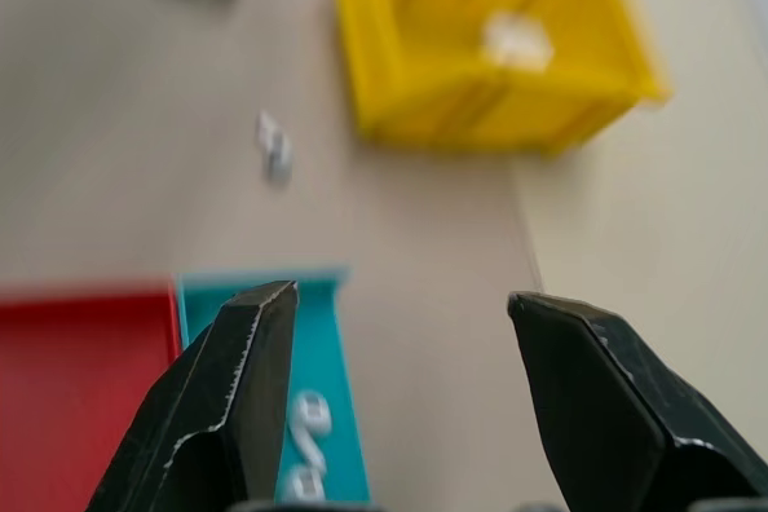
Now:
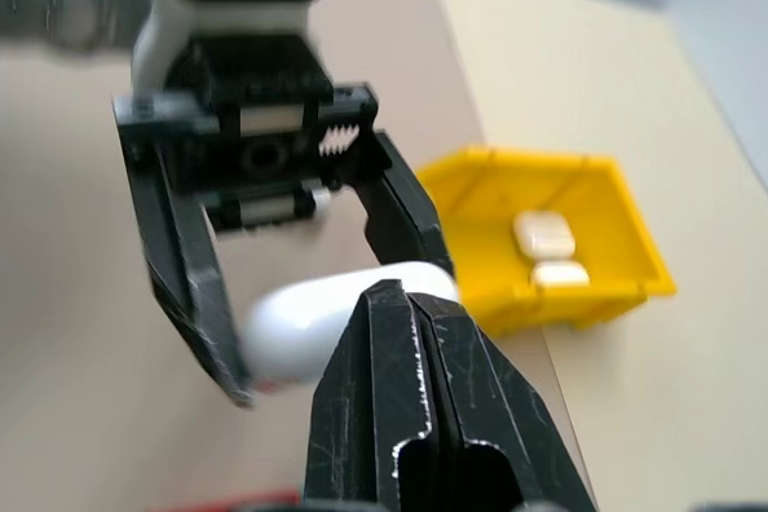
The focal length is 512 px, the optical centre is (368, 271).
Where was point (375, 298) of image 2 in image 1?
on the gripper
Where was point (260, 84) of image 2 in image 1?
out of view
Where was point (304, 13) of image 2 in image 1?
out of view
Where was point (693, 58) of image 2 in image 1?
out of view
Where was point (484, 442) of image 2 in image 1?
on the gripper
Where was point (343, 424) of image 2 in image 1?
on the gripper
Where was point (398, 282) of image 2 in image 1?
moved
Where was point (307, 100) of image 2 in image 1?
out of view
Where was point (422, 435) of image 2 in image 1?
on the gripper
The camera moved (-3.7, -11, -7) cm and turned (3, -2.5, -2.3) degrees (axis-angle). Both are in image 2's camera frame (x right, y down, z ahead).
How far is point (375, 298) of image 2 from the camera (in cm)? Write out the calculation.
In image 1: it moves with the camera, so can't triangulate
Estimated depth ≈ 8.2 cm
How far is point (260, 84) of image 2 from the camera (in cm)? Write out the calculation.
In image 1: out of view, so can't triangulate
Estimated depth ≈ 12.8 cm
